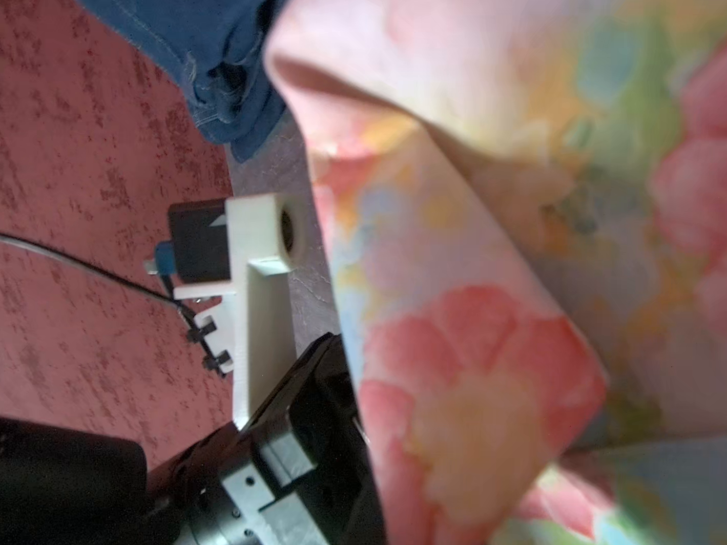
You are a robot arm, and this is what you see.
[INFO] sideways move to the cloth located at (193, 6) (m; count right as positive): -0.12
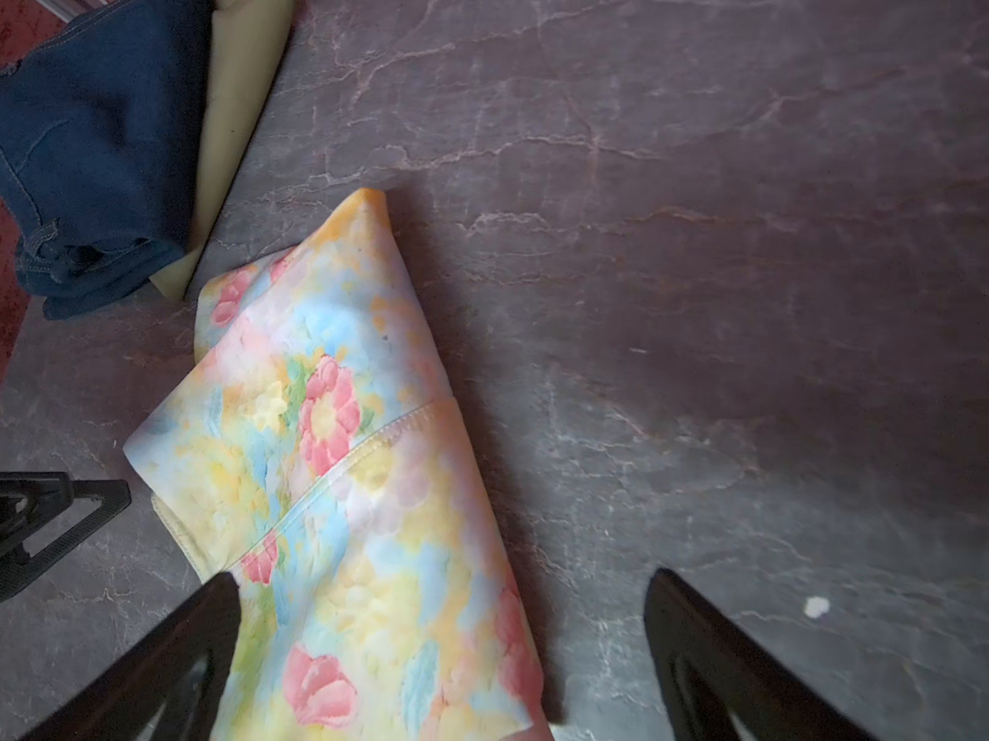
[INFO] sideways move to the cloth located at (305, 459) (m; count right as positive): -0.06
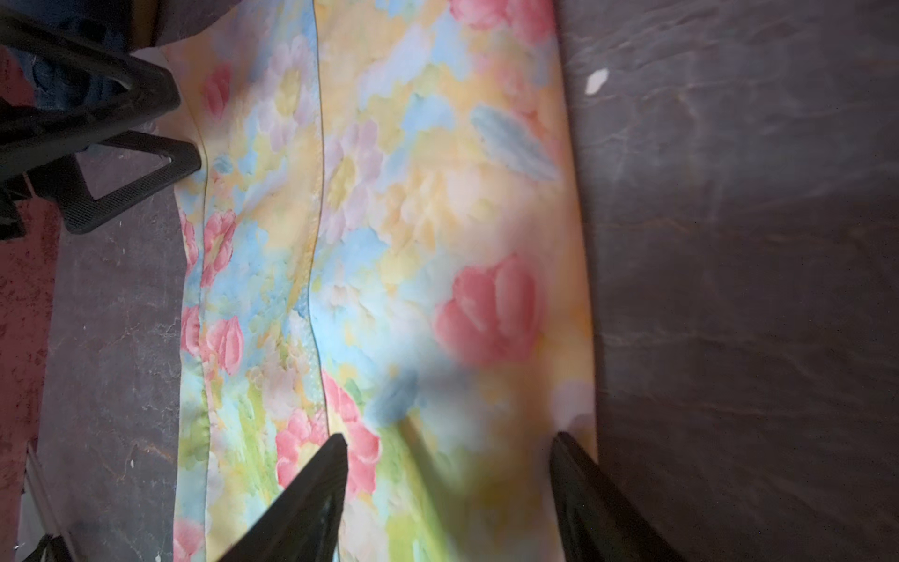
[INFO] sideways move to the floral skirt located at (385, 317) (m; positive means right): -0.02
